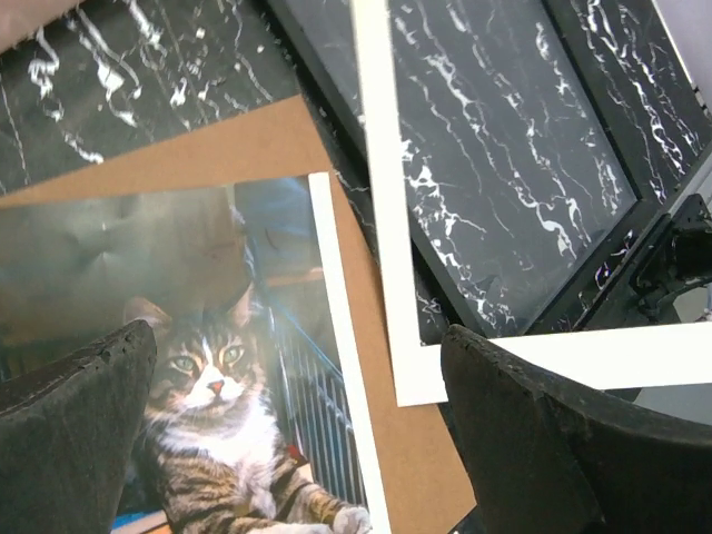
- What is the distance between the camera and the surface at 329,196? Report lengths in inches. Round it. Tell me briefly.
- 16in.
- What is the distance between the camera and the surface at 666,206? Report lengths in inches. Round it. Tell me briefly.
- 26in.
- What is the distance between the camera and the surface at 617,465? Report lengths in inches. Round it. Tell me briefly.
- 3in.
- What is the distance between the camera and the surface at 231,243? Report lengths in inches. Round it. Tell me briefly.
- 14in.
- What is the distance between the camera and the surface at 553,121? Report lengths in inches. Round it. Tell me briefly.
- 22in.
- What is the distance between the camera and the surface at 493,61? Report lengths in inches. Round it. Tell me briefly.
- 21in.
- How far from the camera would you say the surface at 332,317 is? Report lengths in inches. Round it. Tell me briefly.
- That's 16in.
